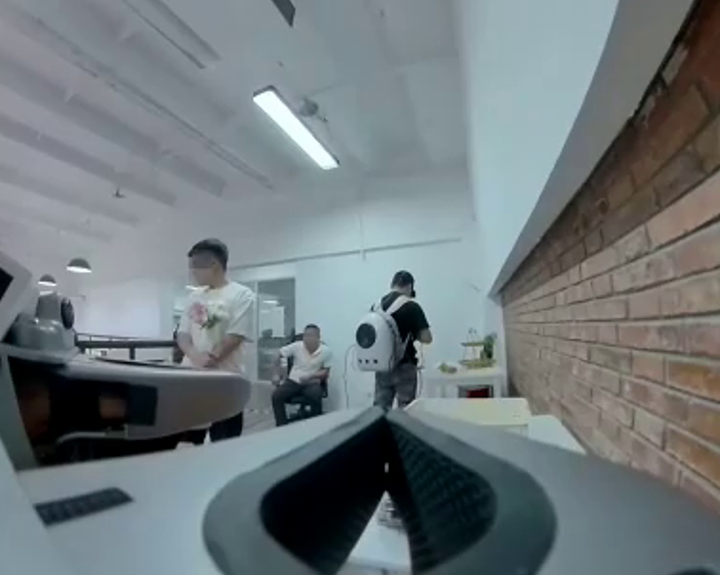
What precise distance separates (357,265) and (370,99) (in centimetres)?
193.8

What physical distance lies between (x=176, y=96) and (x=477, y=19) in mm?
2754

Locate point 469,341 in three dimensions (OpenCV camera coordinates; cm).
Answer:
(96.2, 49.2, 241.4)

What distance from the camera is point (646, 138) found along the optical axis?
301 millimetres

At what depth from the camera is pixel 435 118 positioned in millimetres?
2562

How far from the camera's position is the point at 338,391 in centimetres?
340.0

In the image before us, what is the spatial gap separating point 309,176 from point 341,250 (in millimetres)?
1285

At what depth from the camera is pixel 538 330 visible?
1299 mm

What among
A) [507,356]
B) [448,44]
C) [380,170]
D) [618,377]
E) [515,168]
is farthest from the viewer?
[380,170]

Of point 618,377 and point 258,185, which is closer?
point 618,377

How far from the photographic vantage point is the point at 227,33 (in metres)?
1.599

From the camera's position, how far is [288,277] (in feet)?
13.204

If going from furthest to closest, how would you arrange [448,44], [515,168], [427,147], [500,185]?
[427,147]
[448,44]
[500,185]
[515,168]

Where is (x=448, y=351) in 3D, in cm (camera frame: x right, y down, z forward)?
(98.6, 73.0, 310.4)

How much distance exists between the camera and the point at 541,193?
0.564 meters

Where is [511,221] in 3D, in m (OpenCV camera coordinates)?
(0.584, -0.254, 1.001)

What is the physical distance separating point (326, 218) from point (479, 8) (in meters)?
3.271

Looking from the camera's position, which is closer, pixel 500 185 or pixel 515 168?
pixel 515 168

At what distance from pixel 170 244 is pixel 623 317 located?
5.962 metres

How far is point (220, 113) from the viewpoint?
2.542 metres

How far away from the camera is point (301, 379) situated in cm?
310.3

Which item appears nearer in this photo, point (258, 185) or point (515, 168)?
point (515, 168)

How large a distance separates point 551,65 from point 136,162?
457.4cm
